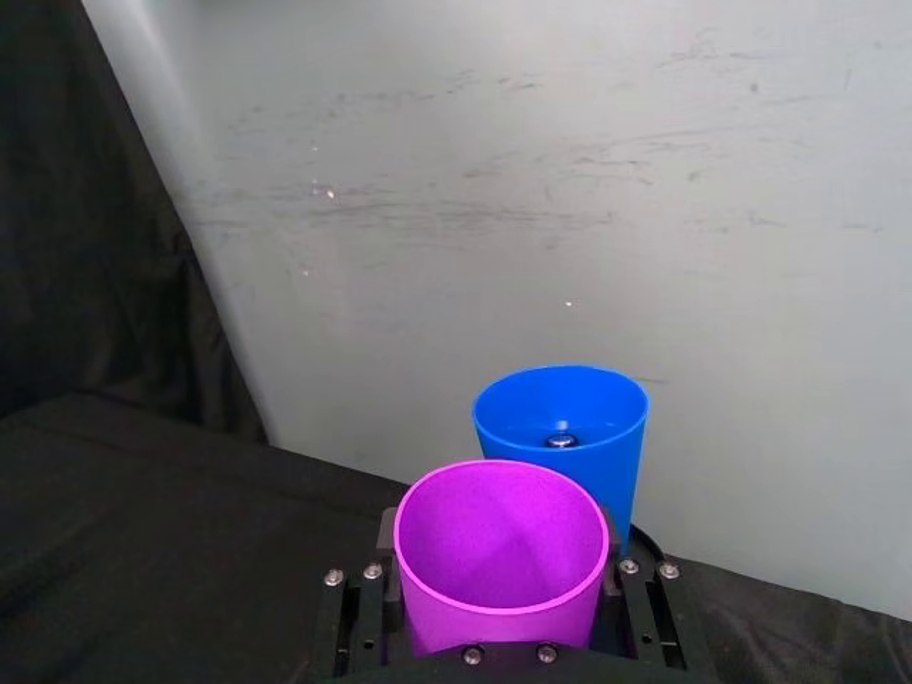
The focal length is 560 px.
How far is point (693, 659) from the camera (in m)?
0.113
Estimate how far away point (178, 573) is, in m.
0.406
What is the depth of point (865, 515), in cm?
59.1
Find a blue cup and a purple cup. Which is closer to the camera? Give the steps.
Blue cup: at (565, 419), depth ≈ 23.5 cm
Purple cup: at (502, 540), depth ≈ 15.2 cm
Compare the depths: 15.2 < 23.5
Closer: purple cup
